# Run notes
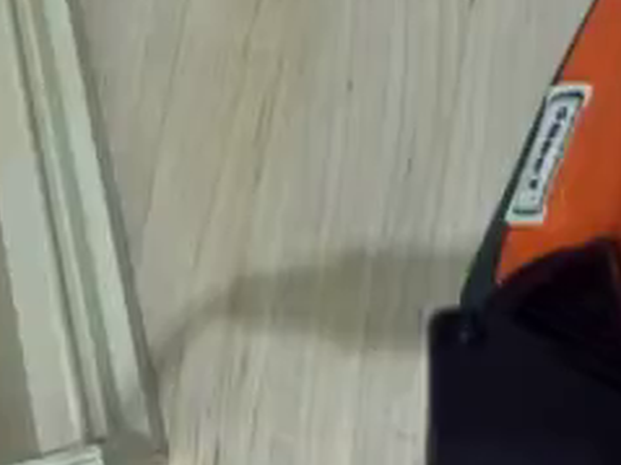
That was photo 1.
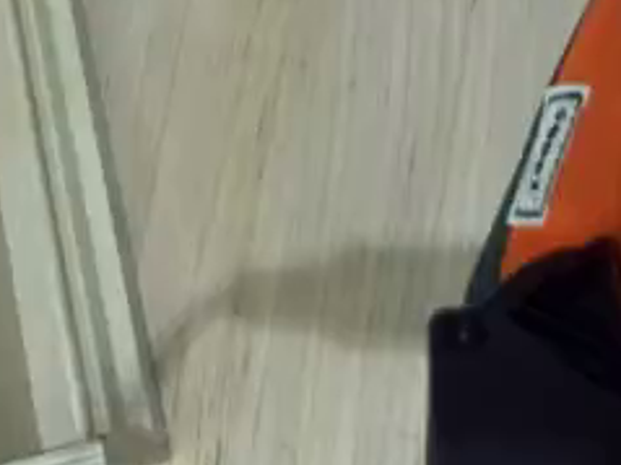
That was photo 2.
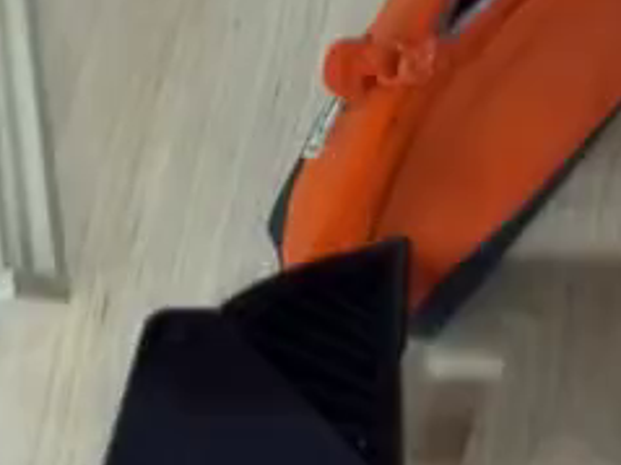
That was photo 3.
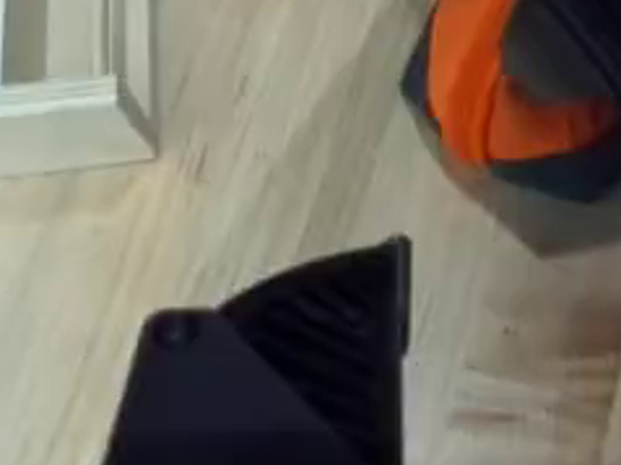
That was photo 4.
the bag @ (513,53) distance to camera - 222 mm
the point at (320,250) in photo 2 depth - 289 mm
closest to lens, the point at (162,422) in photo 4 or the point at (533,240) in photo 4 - The point at (162,422) in photo 4
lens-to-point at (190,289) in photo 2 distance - 297 mm
